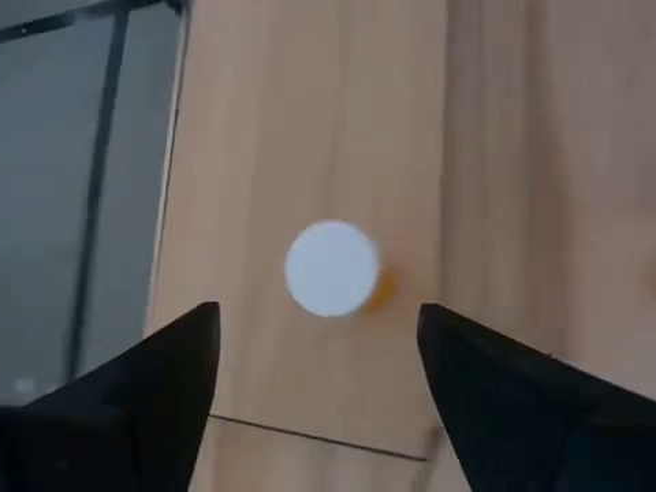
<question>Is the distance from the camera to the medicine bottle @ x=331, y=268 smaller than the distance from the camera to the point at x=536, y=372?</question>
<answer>no</answer>
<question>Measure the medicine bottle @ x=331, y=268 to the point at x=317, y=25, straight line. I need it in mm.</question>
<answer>194 mm</answer>
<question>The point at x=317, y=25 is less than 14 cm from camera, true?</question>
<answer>no</answer>
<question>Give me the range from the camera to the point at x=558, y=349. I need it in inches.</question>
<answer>11 in</answer>
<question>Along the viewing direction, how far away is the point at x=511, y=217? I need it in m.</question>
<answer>0.29 m</answer>
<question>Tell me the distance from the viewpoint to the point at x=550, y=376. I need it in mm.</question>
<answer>73 mm</answer>
